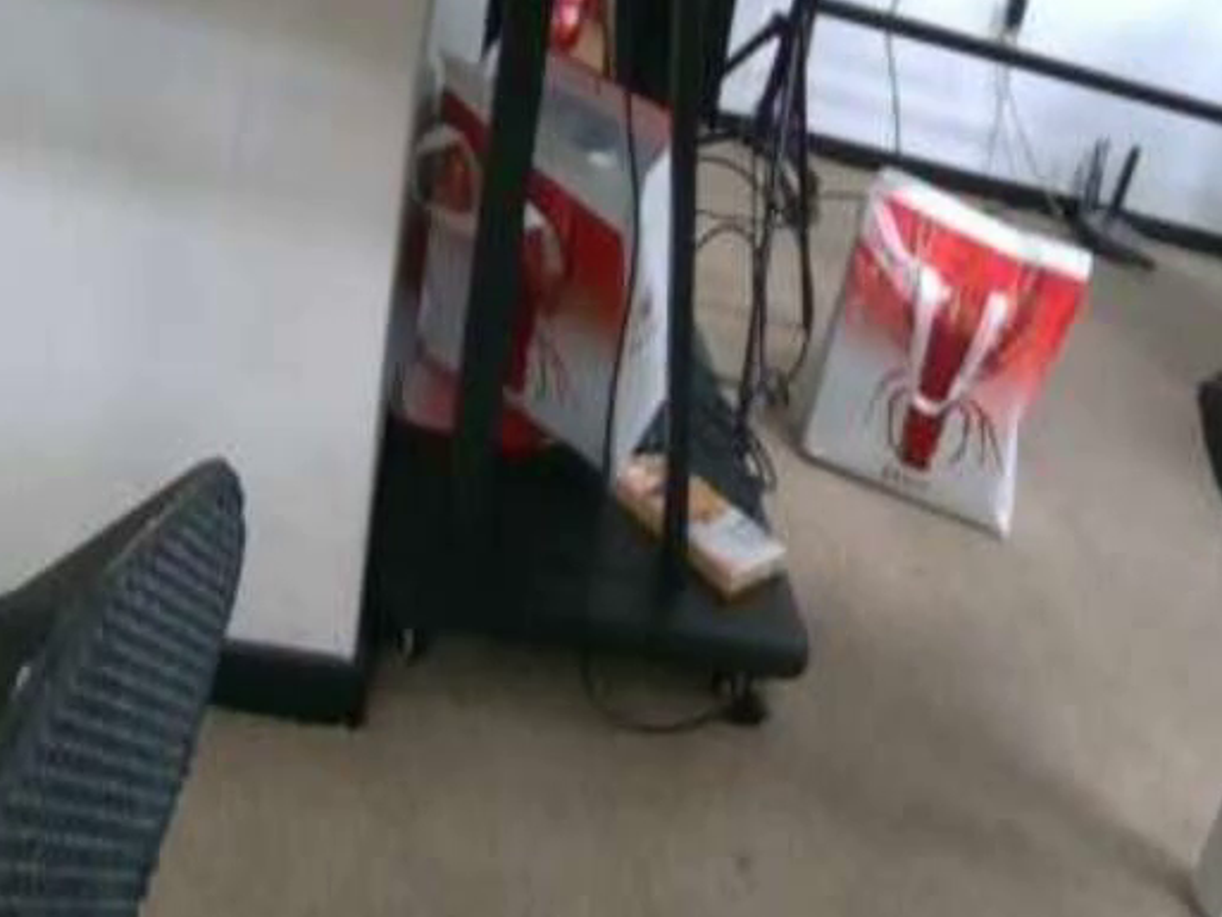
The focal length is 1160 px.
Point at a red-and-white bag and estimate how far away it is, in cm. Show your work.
Pixel: (954, 310)
Edge pixels: (831, 313), (1041, 382)
Size in pixels = √((1041 - 831)² + (382 - 313)²) = 221 px
Real size ≈ 27.0 cm
Distance = focal length × real size / size in pixels = 1160 × 27.0 / 221 = 141.7 cm
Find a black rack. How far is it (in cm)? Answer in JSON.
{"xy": [518, 549], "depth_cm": 107.0}
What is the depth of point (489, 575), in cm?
102.9
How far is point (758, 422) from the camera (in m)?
1.603
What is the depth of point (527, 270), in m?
1.082
